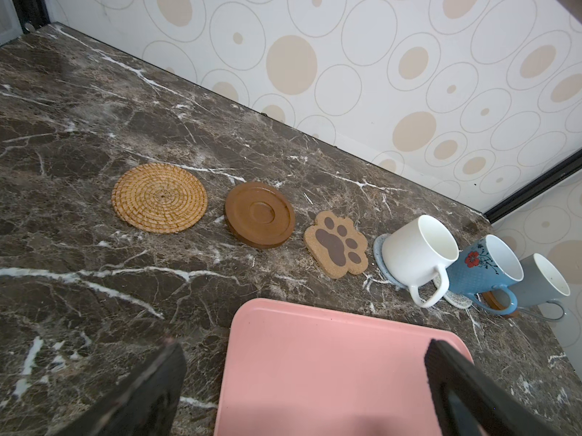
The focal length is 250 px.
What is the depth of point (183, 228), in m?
0.306
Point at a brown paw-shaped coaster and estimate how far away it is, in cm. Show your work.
Position in the image: (335, 244)
Edges: (315, 218), (360, 273)
Size in the image = √((360 - 315)² + (273 - 218)²) = 71 px
True size ≈ 11.2 cm
Distance from the camera = focal length × true size / size in the image = 250 × 11.2 / 71 = 39.4 cm
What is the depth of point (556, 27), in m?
0.458
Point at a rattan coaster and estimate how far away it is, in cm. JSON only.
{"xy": [159, 196], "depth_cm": 31.6}
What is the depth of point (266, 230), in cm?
35.5
